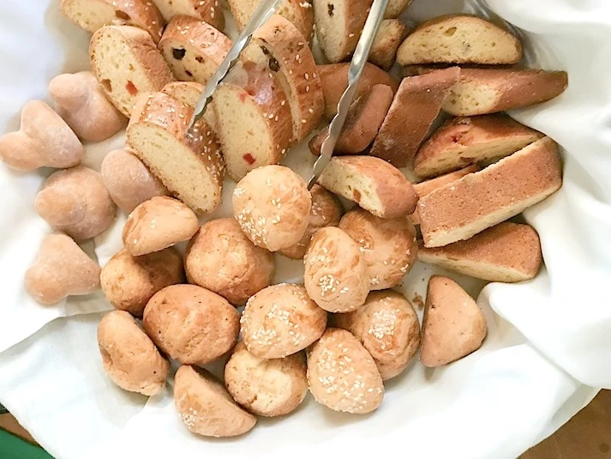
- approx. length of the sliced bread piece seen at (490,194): 4 inches
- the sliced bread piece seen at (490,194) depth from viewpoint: 22 inches
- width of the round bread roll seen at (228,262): 2 inches
